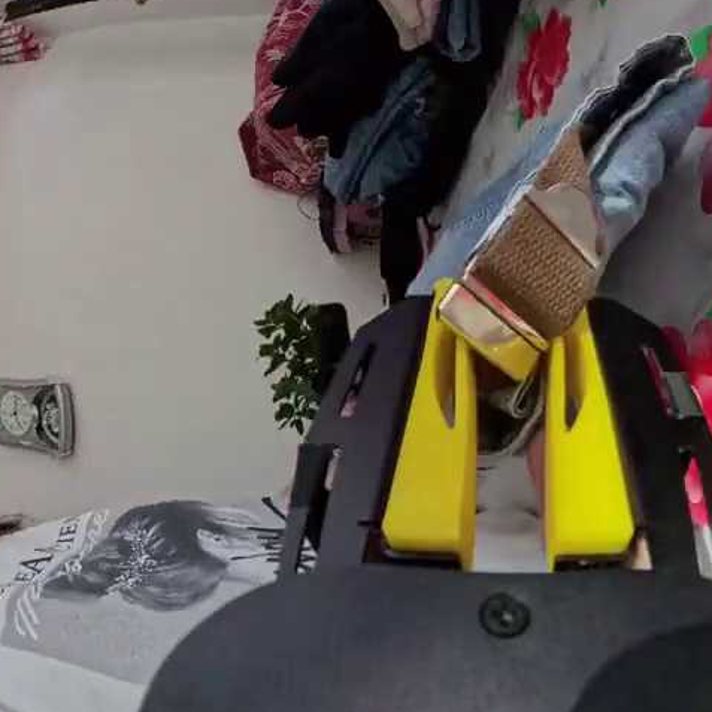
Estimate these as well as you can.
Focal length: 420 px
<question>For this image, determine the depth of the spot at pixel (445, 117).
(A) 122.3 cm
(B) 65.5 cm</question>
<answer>(B) 65.5 cm</answer>
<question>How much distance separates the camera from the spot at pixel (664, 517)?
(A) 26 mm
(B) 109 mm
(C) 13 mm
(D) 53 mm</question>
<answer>(D) 53 mm</answer>
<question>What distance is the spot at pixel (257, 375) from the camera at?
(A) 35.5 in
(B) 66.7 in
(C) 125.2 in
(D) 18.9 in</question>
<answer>(B) 66.7 in</answer>
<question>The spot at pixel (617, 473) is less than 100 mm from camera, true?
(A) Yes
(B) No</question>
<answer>(A) Yes</answer>
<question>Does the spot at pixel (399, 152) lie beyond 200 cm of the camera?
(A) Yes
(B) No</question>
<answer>(B) No</answer>
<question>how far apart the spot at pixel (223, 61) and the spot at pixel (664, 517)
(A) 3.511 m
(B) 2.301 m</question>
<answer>(B) 2.301 m</answer>
